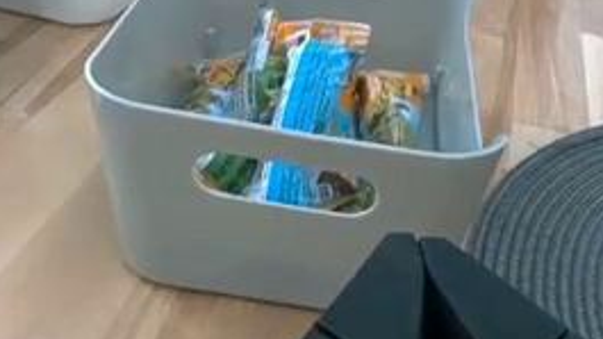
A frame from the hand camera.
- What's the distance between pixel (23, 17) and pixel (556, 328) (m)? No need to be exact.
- 0.43 meters
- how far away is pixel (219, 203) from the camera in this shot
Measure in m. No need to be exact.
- 0.26 meters
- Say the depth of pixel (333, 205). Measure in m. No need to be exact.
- 0.28 meters
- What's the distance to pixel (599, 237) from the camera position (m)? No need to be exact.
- 0.32 meters
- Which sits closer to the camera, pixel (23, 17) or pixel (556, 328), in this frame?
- pixel (556, 328)
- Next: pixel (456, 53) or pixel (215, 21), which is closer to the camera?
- pixel (456, 53)
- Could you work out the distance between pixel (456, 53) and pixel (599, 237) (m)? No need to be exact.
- 0.11 meters
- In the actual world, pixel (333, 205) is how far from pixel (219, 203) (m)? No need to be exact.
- 0.05 meters
